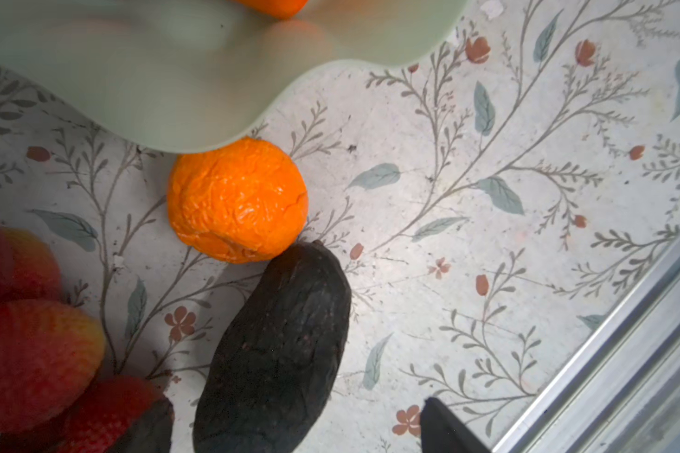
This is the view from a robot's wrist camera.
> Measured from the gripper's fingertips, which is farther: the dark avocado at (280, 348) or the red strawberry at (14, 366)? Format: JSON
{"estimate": "red strawberry"}
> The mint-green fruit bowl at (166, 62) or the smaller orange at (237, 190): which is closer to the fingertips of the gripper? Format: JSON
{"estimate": "smaller orange"}
